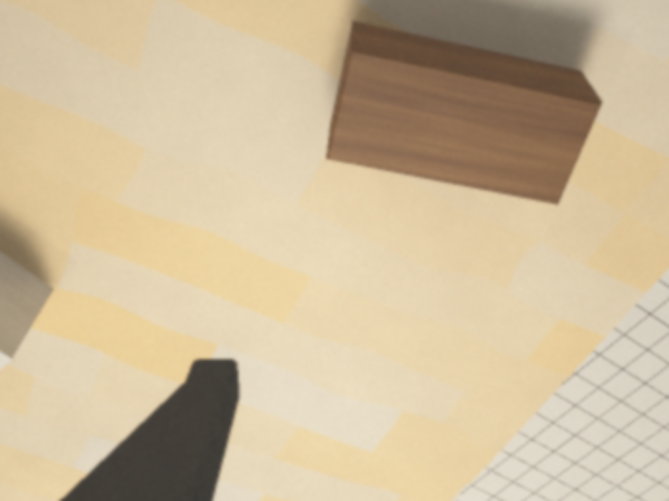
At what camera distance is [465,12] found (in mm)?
205

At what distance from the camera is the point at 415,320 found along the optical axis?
27.7cm

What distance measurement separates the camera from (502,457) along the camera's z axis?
0.327 m

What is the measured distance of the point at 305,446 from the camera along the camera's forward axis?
323mm

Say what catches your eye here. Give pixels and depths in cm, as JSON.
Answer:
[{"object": "block", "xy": [459, 114], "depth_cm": 19.8}]

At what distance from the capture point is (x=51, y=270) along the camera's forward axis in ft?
0.888

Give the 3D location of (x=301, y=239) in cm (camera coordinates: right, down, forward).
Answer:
(-1.2, -0.4, 25.7)

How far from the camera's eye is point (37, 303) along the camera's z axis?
0.873 feet

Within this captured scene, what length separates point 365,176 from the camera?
0.240 metres

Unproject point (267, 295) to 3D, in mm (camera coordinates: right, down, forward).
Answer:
(-26, 17, 273)

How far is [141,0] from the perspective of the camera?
0.208m
